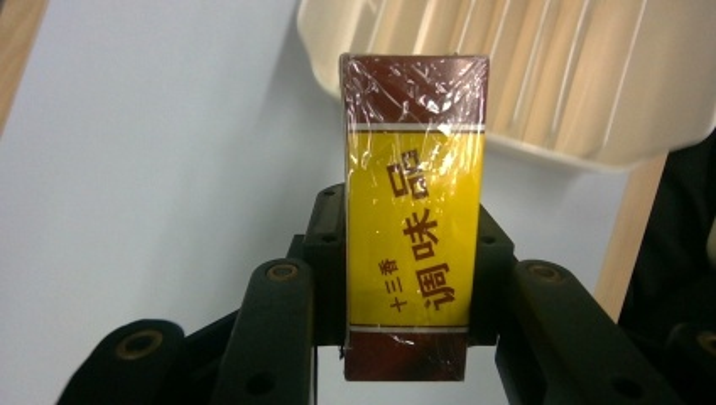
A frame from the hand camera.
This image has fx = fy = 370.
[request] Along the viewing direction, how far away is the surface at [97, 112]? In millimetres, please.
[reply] Roughly 307 mm from the viewpoint.
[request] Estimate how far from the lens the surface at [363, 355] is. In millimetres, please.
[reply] Roughly 80 mm.
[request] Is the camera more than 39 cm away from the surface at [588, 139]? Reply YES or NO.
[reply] NO
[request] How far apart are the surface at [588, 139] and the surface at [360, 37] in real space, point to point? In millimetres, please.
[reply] It comes to 190 mm.
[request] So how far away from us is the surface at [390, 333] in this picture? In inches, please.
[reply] Roughly 3.1 in.
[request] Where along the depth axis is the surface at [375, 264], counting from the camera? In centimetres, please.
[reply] It's about 7.7 cm away.
